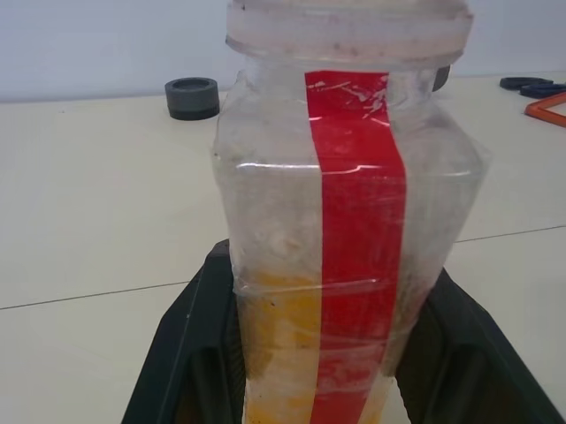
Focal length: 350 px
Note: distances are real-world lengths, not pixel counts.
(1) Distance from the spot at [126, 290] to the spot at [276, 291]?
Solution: about 16.7 cm
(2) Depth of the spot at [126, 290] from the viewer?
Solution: about 19.9 cm
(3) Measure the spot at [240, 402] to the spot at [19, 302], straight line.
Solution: about 18.5 cm
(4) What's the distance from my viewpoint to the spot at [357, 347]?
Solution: about 6.3 cm
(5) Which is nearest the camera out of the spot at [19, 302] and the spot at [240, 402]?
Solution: the spot at [240, 402]
